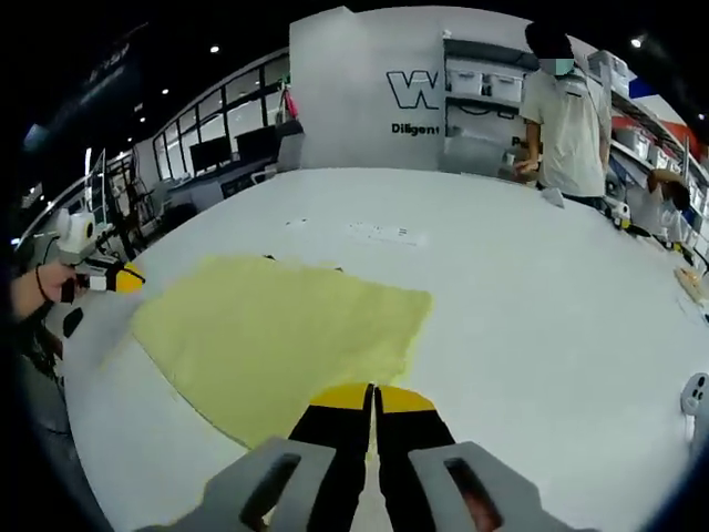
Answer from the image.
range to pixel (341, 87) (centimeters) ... 185.4
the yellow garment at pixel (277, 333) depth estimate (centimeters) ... 21.3
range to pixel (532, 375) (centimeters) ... 15.7
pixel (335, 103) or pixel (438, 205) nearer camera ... pixel (438, 205)
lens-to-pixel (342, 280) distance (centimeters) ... 27.7
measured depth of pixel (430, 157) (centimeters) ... 222.3
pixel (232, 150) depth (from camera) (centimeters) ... 334.4
